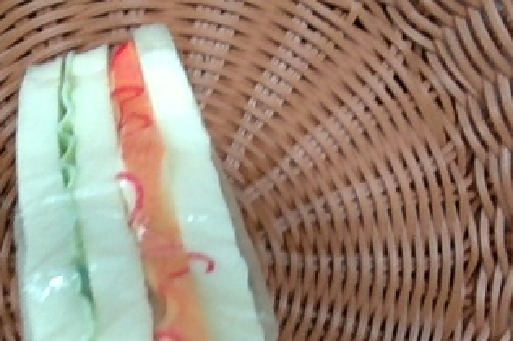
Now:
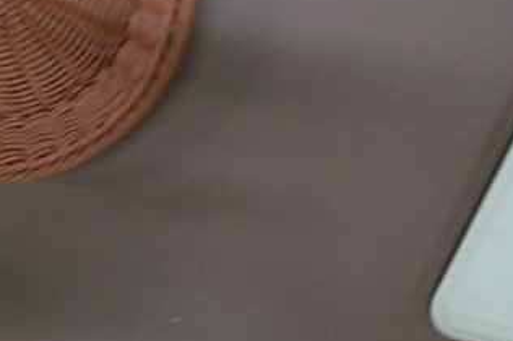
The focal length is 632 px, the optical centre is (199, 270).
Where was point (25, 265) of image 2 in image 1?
out of view
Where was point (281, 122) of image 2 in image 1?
out of view
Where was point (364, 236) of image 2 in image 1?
out of view
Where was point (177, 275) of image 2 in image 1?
out of view
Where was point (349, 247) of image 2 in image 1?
out of view
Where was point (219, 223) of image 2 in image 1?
out of view
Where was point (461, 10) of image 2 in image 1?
out of view
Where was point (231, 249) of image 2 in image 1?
out of view
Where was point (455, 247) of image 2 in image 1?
out of view
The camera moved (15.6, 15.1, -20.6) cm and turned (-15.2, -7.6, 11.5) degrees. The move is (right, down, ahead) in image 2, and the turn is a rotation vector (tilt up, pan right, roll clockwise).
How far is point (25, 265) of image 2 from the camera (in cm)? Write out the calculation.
In image 1: out of view, so can't triangulate
Estimated depth ≈ 54.9 cm
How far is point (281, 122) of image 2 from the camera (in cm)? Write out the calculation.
In image 1: out of view, so can't triangulate
Estimated depth ≈ 46.9 cm
